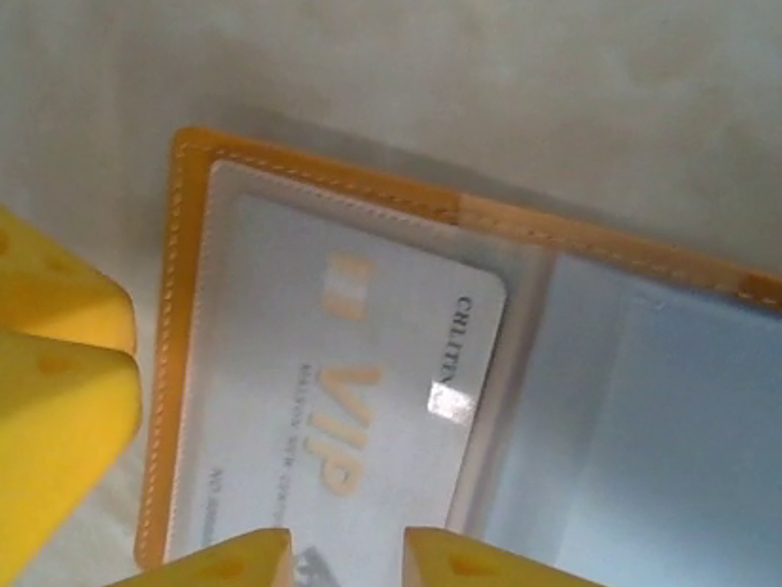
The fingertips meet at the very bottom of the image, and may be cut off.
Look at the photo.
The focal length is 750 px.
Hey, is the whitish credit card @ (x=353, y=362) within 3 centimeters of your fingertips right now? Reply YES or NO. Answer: NO
